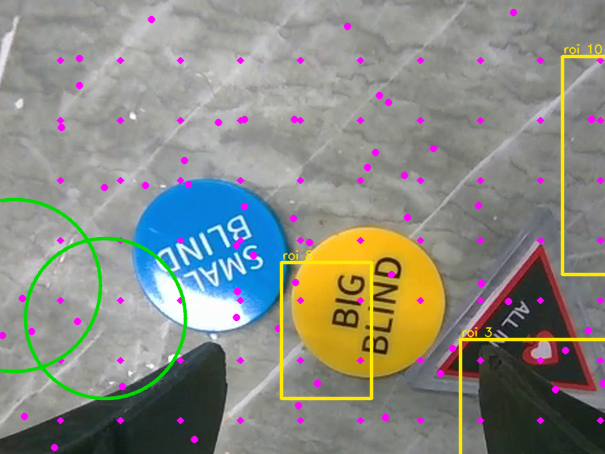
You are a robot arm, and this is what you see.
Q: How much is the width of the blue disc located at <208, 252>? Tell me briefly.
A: About 0.051 m across.
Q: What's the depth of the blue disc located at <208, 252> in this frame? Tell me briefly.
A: Approximately 0.179 m.
